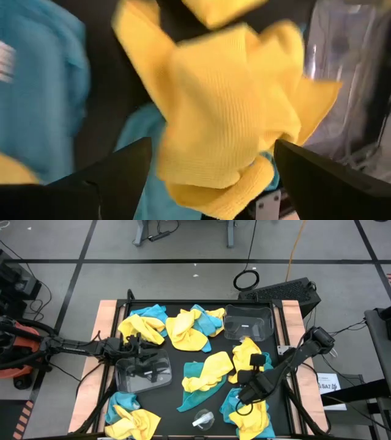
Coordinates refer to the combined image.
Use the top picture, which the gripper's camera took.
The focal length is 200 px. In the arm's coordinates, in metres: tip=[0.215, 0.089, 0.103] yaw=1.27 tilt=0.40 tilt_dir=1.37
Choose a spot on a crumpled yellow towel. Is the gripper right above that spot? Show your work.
Crumpled yellow towel: at (226, 98)
Going straight down, the gripper lands at: (198, 129)
Gap right in the image ≈ 0.017 m
Gap up in the image ≈ 0.020 m
Image right, in the arm's axes = (cos(yaw), sin(yaw)) = (cos(1.27), sin(1.27)) = (0.296, 0.955)
Image up, in the arm's axes = (-sin(yaw), cos(yaw)) = (-0.955, 0.296)
Move = gap right × image right + gap up × image up = 0.017 × (0.296, 0.955) + 0.020 × (-0.955, 0.296) = (-0.014, 0.022) m
Goal = tip + move = (0.215, 0.089) + (-0.014, 0.022) = (0.201, 0.111) m
Distance to move = √((-0.014)² + 0.022²) = 0.026 m
Lined up (within 0.02 m)? 0.026 ≥ 0.02, so no
